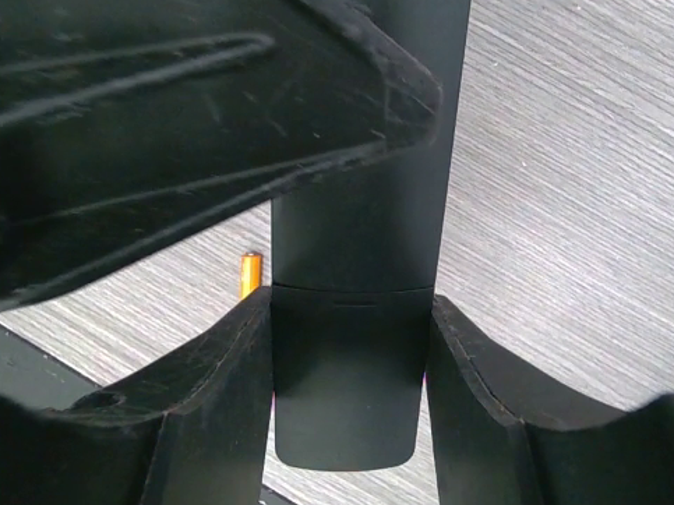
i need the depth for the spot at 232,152 0.082 m
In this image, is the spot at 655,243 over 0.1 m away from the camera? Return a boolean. true
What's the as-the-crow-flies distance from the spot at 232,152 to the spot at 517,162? 0.228 m
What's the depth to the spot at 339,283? 0.120 m
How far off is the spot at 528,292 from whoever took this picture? 0.288 m
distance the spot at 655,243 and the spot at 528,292 0.070 m
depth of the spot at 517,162 0.279 m
